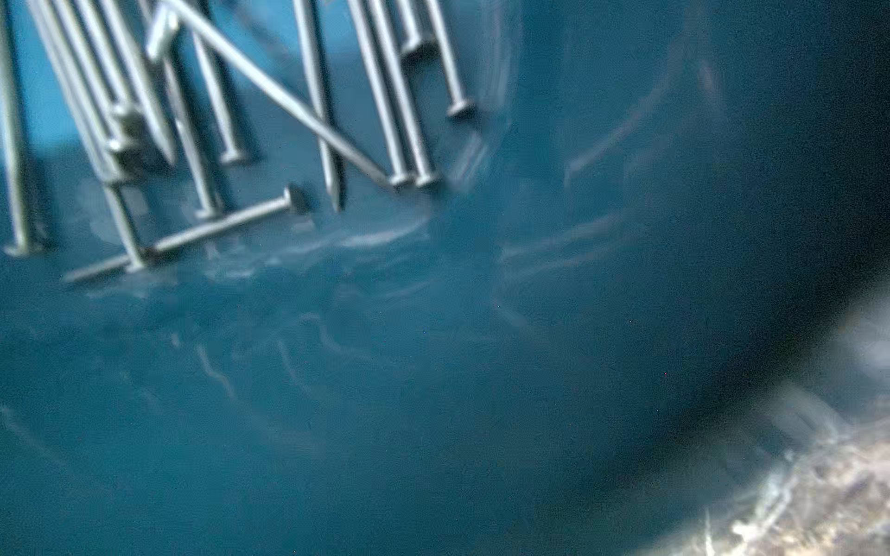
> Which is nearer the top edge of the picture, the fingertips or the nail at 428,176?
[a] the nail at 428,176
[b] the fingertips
[a]
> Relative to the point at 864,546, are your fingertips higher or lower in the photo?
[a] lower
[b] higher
[b]
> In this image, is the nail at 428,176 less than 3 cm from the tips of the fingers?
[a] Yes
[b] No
[b]
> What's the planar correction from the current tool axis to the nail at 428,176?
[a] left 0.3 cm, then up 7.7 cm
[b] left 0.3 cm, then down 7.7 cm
[a]
